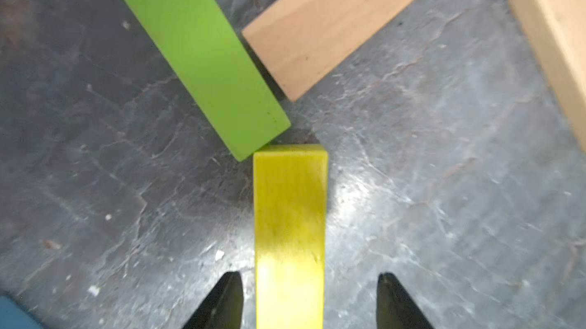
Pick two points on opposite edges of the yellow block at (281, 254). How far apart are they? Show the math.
Actual size ~ 2.9 cm
Opposite edges: (255, 254), (324, 254)
Size in pixels = 324 - 255 = 69 px
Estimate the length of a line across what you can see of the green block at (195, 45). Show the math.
Actual size ~ 2.4 cm
Opposite edges: (170, 63), (229, 22)
Size in pixels = sqrt((229 - 170)**2 + (63 - 22)**2) = 72 px
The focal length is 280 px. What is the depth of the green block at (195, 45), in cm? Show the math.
Depth = focal length * actual size / size in pixels = 280 * 2.4 / 72 = 9.3 cm
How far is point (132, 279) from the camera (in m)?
0.12
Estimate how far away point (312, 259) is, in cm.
11.5
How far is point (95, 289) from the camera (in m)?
0.12
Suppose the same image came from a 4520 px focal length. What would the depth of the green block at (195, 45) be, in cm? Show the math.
Depth = focal length * actual size / size in pixels = 4520 * 2.4 / 72 = 150.7 cm
